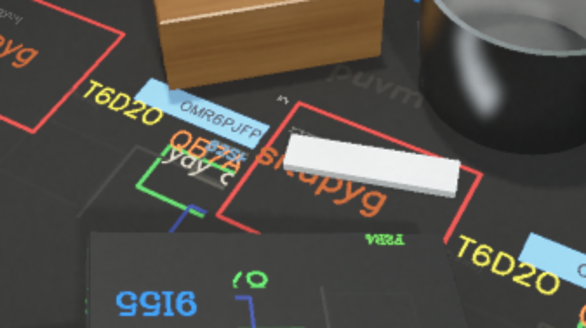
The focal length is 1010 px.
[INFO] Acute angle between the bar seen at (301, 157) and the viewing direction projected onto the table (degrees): 77
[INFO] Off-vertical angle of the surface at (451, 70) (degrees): 3
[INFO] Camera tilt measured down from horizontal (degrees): 51
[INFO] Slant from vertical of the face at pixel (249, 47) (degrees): 0
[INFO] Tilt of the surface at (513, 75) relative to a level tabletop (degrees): 89
